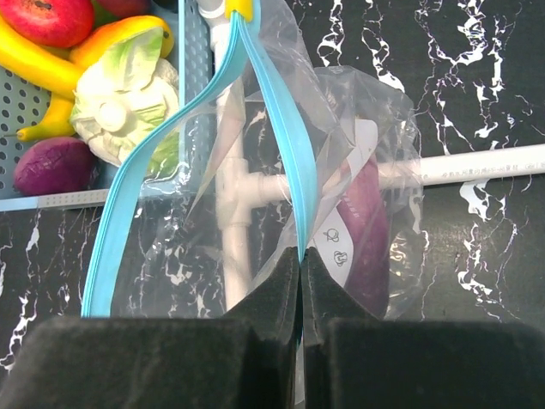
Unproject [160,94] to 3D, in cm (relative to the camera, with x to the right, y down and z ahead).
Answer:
(-10.2, -10.1, 35.2)

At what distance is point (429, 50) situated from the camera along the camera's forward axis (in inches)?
14.20

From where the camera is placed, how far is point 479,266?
0.317 metres

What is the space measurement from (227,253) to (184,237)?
0.206ft

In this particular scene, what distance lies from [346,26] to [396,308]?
0.957 ft

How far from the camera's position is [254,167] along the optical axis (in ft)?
1.226

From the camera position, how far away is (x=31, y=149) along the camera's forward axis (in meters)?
0.370

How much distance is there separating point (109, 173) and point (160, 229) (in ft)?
0.282

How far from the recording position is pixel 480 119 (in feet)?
1.104

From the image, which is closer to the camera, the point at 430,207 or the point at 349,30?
the point at 430,207

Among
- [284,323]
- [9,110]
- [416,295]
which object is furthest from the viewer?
[9,110]

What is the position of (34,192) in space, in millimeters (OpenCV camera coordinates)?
(-225, -12, 373)

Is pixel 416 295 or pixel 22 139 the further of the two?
pixel 22 139

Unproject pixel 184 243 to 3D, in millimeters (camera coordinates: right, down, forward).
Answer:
(-91, 41, 399)

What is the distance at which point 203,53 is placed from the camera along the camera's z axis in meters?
0.395

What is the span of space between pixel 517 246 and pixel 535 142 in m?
0.098

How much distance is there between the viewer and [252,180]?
0.362 metres

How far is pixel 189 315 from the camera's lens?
0.386m

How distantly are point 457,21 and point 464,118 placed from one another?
0.103 metres

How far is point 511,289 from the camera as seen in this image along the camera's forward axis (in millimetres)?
307

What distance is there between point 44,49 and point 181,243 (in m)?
0.237

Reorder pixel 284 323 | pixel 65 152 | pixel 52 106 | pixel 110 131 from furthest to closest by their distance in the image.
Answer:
1. pixel 52 106
2. pixel 65 152
3. pixel 110 131
4. pixel 284 323

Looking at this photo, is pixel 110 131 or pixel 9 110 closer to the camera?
pixel 110 131
